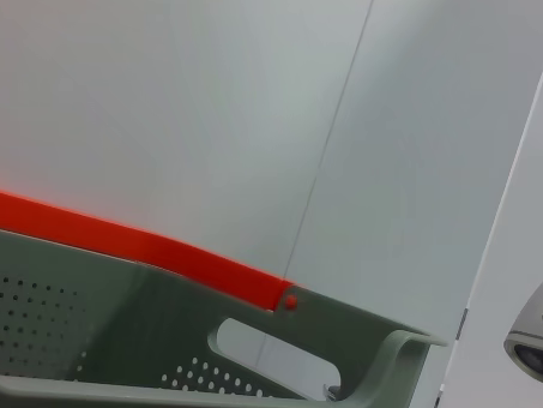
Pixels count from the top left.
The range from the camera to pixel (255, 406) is 26 cm.
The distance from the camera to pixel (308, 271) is 70 cm.
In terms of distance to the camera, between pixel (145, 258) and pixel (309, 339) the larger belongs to pixel (145, 258).
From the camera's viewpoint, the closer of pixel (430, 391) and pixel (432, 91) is pixel (432, 91).
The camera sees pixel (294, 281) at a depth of 69 cm.
